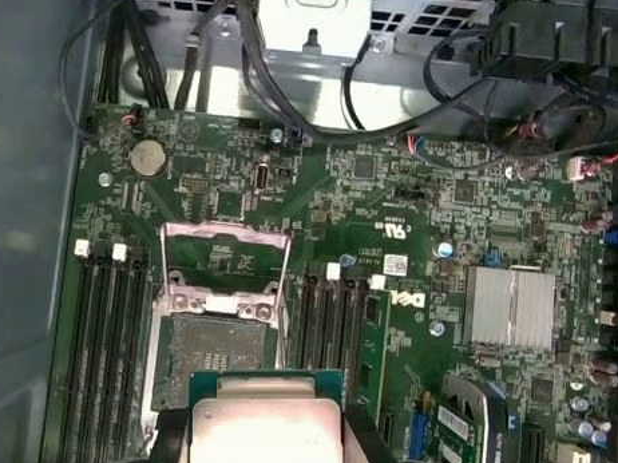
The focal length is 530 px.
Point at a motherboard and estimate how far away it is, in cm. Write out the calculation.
Location: (435, 279)
Opposite edges: (60, 294), (601, 325)
Apparent size = sqrt((601 - 60)^2 + (325 - 294)^2) = 542 px
True size ≈ 30.3 cm
Distance = focal length * true size / apparent size = 530 * 30.3 / 542 = 29.6 cm
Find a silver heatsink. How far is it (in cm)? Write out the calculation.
Location: (510, 301)
Opposite edges: (466, 304), (553, 311)
Apparent size = sqrt((553 - 466)^2 + (311 - 304)^2) = 87 px
True size ≈ 4.5 cm
Distance = focal length * true size / apparent size = 530 * 4.5 / 87 = 27.4 cm
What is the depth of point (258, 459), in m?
0.147
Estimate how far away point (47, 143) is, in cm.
26.3
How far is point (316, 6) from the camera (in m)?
0.226
